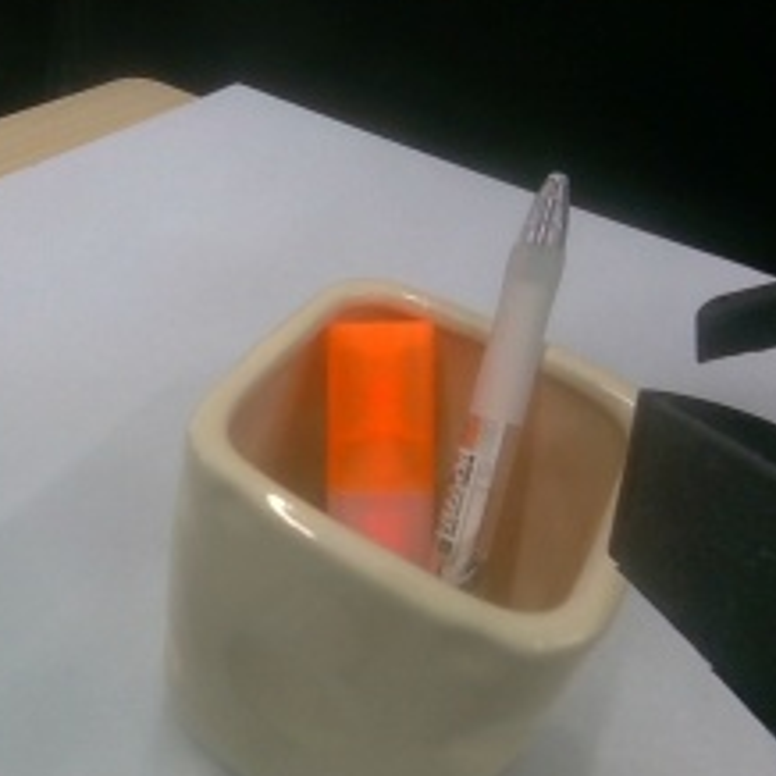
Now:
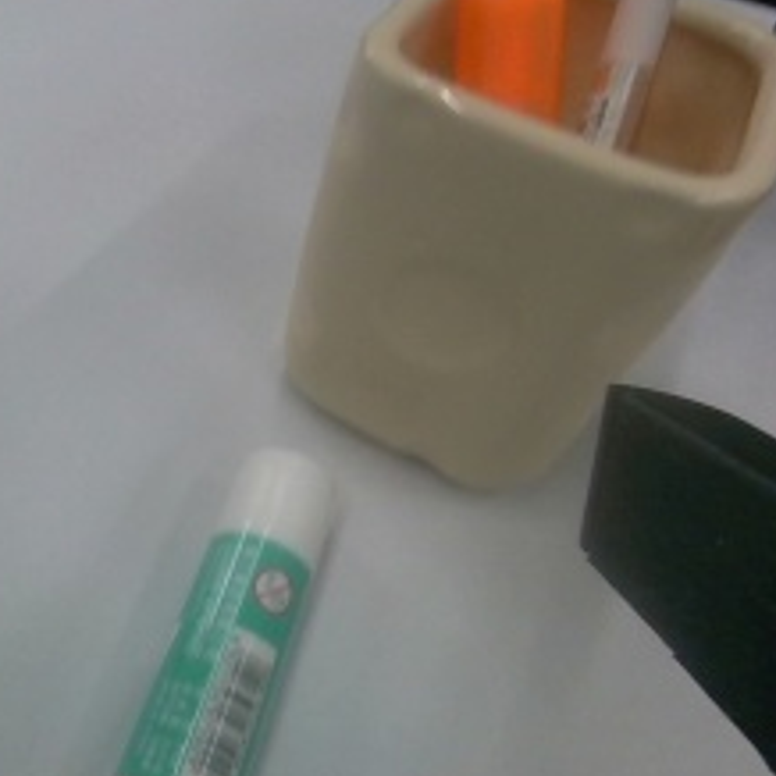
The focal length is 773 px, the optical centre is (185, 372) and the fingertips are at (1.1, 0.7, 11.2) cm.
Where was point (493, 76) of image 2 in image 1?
[361, 429]
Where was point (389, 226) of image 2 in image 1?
[229, 602]
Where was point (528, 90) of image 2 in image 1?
[400, 436]
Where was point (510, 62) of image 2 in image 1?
[379, 412]
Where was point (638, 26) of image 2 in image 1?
[503, 387]
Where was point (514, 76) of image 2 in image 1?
[383, 426]
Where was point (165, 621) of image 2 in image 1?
out of view
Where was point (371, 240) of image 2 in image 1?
[216, 610]
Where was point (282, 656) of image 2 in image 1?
out of view
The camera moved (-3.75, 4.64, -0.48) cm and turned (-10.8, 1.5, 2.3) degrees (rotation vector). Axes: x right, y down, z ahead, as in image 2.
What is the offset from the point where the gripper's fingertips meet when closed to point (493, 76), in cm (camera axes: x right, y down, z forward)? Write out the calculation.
Same point in image 1: (361, 429)
Lens distortion: small
With the camera's turn undone = (361, 429) rotated by (10.8, -1.5, -2.3) degrees = (340, 276)
Disparity in y = 276 − 76 = 200 px
Pixels from centre = 276 − 372 = -96 px
Depth = (focal length × move down − pixels from centre × move ahead) ÷ disparity = (773 × 4.64 − (-96) × (-0.48)) ÷ 200 = (3586.72 − 46.08) ÷ 200 = 3540.64 ÷ 200 = 17.7 cm
Right of the camera = (x − centre x) × depth ÷ focal length = (493 − 185) × 17.7 ÷ 773 = 7.1 cm
Down from the camera = (y − centre y) × depth ÷ focal length = (76 − 372) × 17.7 ÷ 773 = -6.8 cm
From the fingertips = (right, down, depth) − fingertips = (7.1, -6.8, 17.7) − (1.1, 0.7, 11.2) = (6.0, -7.5, 6.5) cm
Is that point where the fingertips would close? no
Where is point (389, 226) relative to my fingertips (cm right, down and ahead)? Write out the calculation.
Same point in image 1: (229, 602)
Lens distortion: small
With the camera's turn undone = (229, 602) rotated by (10.8, -1.5, -2.3) degrees = (213, 449)
Disparity in y = 449 − 226 = 223 px
Pixels from centre = 449 − 372 = 77 px
Depth = (focal length × move down − pixels from centre × move ahead) ÷ disparity = (773 × 4.64 − 77 × (-0.48)) ÷ 223 = (3586.72 − (-36.96)) ÷ 223 = 3623.68 ÷ 223 = 16.2 cm
Right of the camera = (x − centre x) × depth ÷ focal length = (389 − 185) × 16.2 ÷ 773 = 4.3 cm
Down from the camera = (y − centre y) × depth ÷ focal length = (226 − 372) × 16.2 ÷ 773 = -3.1 cm
From the fingertips = (right, down, depth) − fingertips = (4.3, -3.1, 16.2) − (1.1, 0.7, 11.2) = (3.2, -3.8, 5.0) cm
Is that point where the fingertips would close? no
